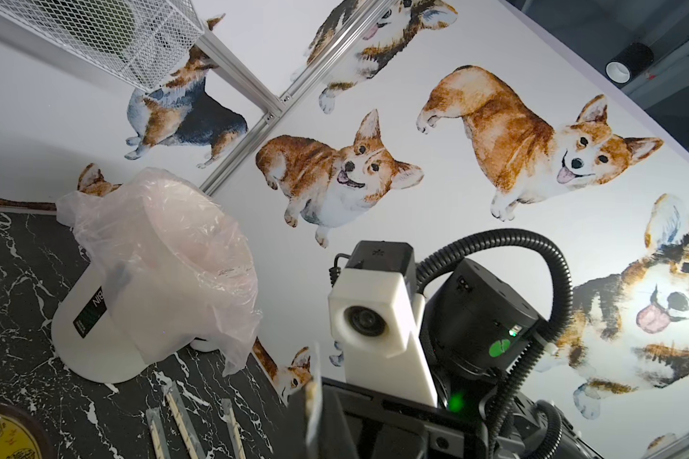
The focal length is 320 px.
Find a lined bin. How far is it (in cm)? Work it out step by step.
Pixel: (143, 306)
Opposite edges: (155, 362), (162, 169)
Apparent size = √((162 − 155)² + (362 − 169)²) = 193 px
Physical size ≈ 24.2 cm
Distance from the camera = focal length × physical size ÷ apparent size = 320 × 24.2 ÷ 193 = 40.1 cm
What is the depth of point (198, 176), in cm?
86.3
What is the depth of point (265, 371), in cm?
76.7
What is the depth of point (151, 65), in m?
0.405
